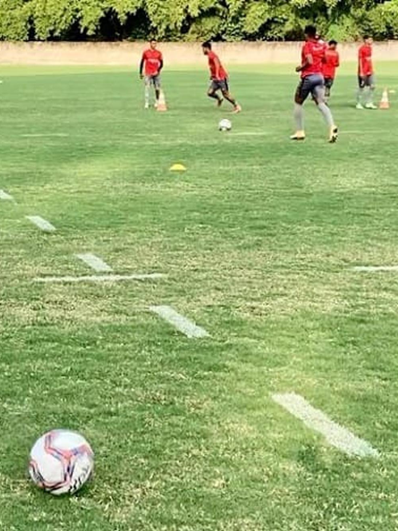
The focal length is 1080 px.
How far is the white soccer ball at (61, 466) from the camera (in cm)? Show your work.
Opposite edges: (61, 428), (61, 495)
Actual size ≈ 25.8 cm
Apparent size = 495 − 428 = 67 px
Depth = focal length × actual size / apparent size = 1080 × 25.8 / 67 = 415.9 cm
